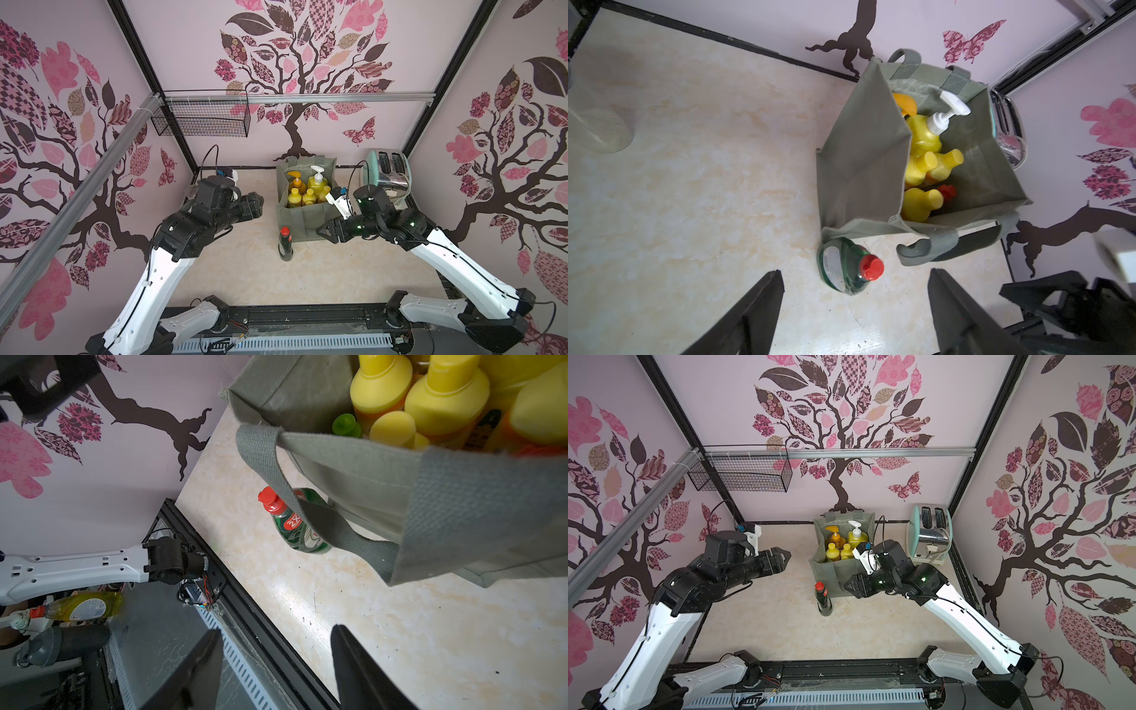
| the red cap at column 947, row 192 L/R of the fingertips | Right. |
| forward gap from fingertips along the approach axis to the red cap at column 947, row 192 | 24.4 centimeters. |
